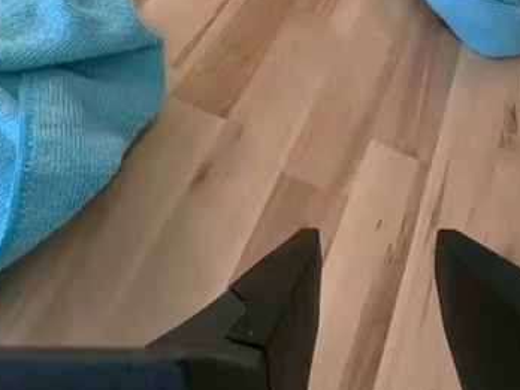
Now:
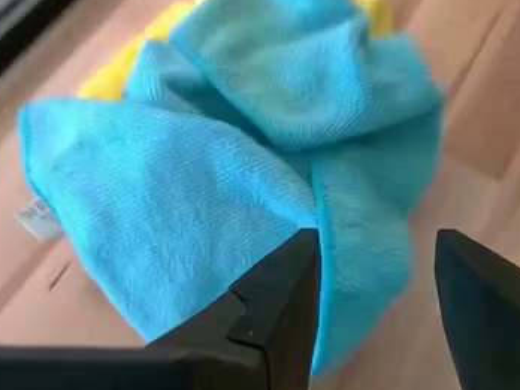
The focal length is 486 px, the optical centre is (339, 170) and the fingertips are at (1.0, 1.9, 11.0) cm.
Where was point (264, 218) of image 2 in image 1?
out of view
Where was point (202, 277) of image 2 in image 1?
out of view
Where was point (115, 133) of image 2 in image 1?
out of view
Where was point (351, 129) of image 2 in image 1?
[60, 55]
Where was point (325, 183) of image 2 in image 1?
[30, 96]
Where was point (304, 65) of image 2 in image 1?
[15, 1]
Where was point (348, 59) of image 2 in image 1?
out of view
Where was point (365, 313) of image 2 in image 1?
[61, 194]
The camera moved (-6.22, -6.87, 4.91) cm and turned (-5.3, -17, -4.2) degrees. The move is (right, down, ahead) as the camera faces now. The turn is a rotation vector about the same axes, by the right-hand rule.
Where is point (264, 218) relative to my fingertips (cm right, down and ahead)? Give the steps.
Same point in image 1: out of view, so can't triangulate
Depth ≈ 19.2 cm
Right of the camera = (x - centre x) * depth / focal length = (264 - 339) * 19.2 / 486 = -3.0 cm
Down from the camera = (y - centre y) * depth / focal length = (218 - 170) * 19.2 / 486 = 1.9 cm
From the fingertips = (right, down, depth) - fingertips = (-3.0, 1.9, 19.2) - (1.0, 1.9, 11.0) = (-4.0, 0.0, 8.2) cm
Is that point where the fingertips would close? no
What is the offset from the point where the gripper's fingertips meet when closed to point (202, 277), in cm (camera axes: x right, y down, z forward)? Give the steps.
Same point in image 1: out of view, so can't triangulate
Depth ≈ 19.2 cm
Right of the camera = (x - centre x) * depth / focal length = (202 - 339) * 19.2 / 486 = -5.4 cm
Down from the camera = (y - centre y) * depth / focal length = (277 - 170) * 19.2 / 486 = 4.2 cm
From the fingertips = (right, down, depth) - fingertips = (-5.4, 4.2, 19.2) - (1.0, 1.9, 11.0) = (-6.4, 2.3, 8.2) cm
Is that point where the fingertips would close? no
